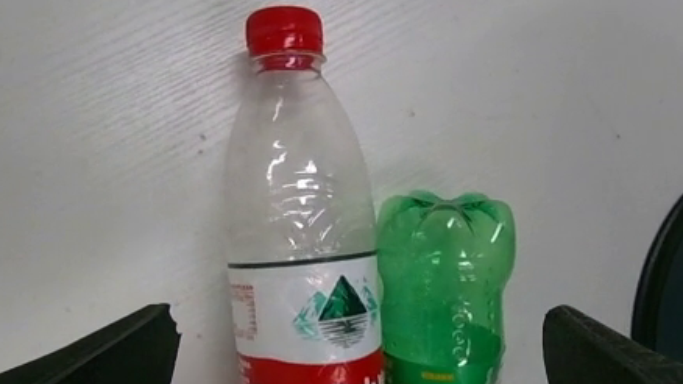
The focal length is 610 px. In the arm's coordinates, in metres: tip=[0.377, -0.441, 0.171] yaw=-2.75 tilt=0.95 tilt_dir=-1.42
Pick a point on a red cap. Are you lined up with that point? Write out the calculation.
Red cap: pixel (286, 27)
Going straight down, the gripper lands at: (295, 299)
Offset right in the picture ≈ -0.001 m
Offset up in the picture ≈ 0.108 m
Picture right, in the arm's axes = (cos(yaw), sin(yaw)) = (cos(-2.75), sin(-2.75)) = (-0.924, -0.382)
Picture up, in the arm's axes = (-sin(yaw), cos(yaw)) = (0.382, -0.924)
Move = offset right × picture right + offset up × picture up = -0.001 × (-0.924, -0.382) + 0.108 × (0.382, -0.924) = (0.042, -0.099) m
Target = tip + move = (0.377, -0.441) + (0.042, -0.099) = (0.419, -0.540) m
Length of the move = √(0.042² + (-0.099)²) = 0.108 m
Lined up (within 0.02 m)? 0.108 ≥ 0.02, so no
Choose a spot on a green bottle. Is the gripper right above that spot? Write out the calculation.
Green bottle: pixel (445, 250)
Going straight down, the gripper lands at: (295, 299)
Offset right in the picture ≈ 0.063 m
Offset up in the picture ≈ 0.018 m
Picture right, in the arm's axes = (cos(yaw), sin(yaw)) = (cos(-2.75), sin(-2.75)) = (-0.924, -0.382)
Picture up, in the arm's axes = (-sin(yaw), cos(yaw)) = (0.382, -0.924)
Move = offset right × picture right + offset up × picture up = 0.063 × (-0.924, -0.382) + 0.018 × (0.382, -0.924) = (-0.051, -0.041) m
Target = tip + move = (0.377, -0.441) + (-0.051, -0.041) = (0.326, -0.482) m
Length of the move = √((-0.051)² + (-0.041)²) = 0.065 m
Lined up (within 0.02 m)? 0.065 ≥ 0.02, so no
